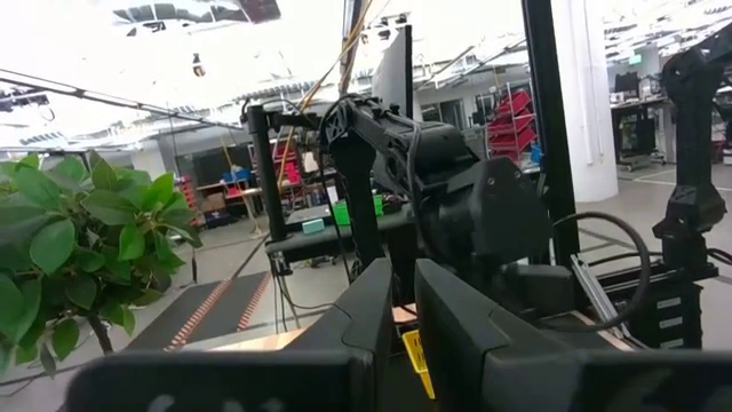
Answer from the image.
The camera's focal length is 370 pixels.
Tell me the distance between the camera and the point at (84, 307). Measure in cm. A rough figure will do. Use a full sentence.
The range from the camera to the point at (84, 307) is 29 cm.
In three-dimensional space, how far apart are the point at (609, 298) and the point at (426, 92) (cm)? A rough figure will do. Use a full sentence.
From the point at (609, 298) to the point at (426, 92) it is 391 cm.
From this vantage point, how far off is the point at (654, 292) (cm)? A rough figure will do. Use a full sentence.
The range from the camera to the point at (654, 292) is 62 cm.
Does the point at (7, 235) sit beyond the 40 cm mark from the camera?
No
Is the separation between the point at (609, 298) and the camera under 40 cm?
No
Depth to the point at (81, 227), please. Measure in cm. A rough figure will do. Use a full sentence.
The point at (81, 227) lies at roughly 29 cm from the camera.
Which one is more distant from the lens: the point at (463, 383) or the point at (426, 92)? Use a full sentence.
Depth comparison of the point at (463, 383) and the point at (426, 92): the farther is the point at (426, 92).
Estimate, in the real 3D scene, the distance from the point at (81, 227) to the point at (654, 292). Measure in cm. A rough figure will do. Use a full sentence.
Between the point at (81, 227) and the point at (654, 292), the distance is 79 cm.
